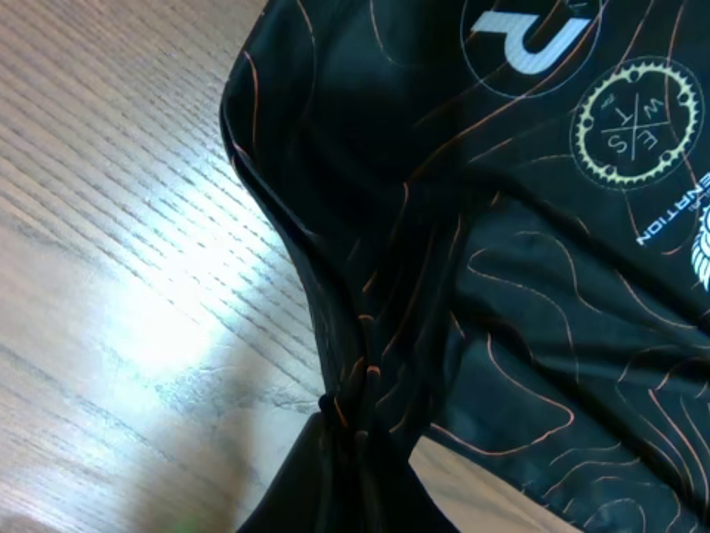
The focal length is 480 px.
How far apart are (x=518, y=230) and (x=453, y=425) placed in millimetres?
94

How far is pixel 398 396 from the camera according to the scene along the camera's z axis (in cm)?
20.5

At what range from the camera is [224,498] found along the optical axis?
0.25m

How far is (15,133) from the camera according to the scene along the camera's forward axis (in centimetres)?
17.3

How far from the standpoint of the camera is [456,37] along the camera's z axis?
158mm

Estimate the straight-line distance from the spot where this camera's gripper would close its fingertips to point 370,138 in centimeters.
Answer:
11.2

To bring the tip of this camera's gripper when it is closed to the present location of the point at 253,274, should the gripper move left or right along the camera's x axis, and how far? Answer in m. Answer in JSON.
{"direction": "left", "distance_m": 0.038}

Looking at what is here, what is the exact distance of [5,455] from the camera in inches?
9.37

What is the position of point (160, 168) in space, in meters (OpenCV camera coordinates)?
(-0.073, -0.037, 0.178)

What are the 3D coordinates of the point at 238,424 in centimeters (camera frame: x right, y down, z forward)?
(-5.5, 7.5, 22.7)

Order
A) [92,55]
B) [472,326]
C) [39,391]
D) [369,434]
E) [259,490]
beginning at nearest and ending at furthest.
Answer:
[369,434] → [92,55] → [472,326] → [39,391] → [259,490]

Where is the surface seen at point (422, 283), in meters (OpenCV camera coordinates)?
(0.026, 0.007, 0.191)

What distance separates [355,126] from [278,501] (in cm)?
13.7

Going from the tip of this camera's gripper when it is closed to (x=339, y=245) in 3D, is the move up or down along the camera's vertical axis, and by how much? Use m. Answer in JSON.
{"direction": "up", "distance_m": 0.042}

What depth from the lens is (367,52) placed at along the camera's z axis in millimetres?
161

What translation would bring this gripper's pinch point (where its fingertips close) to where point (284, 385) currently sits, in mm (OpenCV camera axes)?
(-29, 20, 122)

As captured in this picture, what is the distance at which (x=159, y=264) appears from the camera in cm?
19.4

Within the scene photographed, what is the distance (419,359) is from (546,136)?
9.9cm

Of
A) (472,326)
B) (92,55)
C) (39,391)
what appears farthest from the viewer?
(39,391)

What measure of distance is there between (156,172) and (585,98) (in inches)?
6.13

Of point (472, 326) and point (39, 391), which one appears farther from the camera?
point (39, 391)

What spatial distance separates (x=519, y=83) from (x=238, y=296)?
133 millimetres

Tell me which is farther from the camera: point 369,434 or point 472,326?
point 472,326

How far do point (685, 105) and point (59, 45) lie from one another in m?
0.21

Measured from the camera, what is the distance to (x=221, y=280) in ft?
0.64

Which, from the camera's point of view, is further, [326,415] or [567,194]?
[567,194]

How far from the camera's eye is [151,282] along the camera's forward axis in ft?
0.65
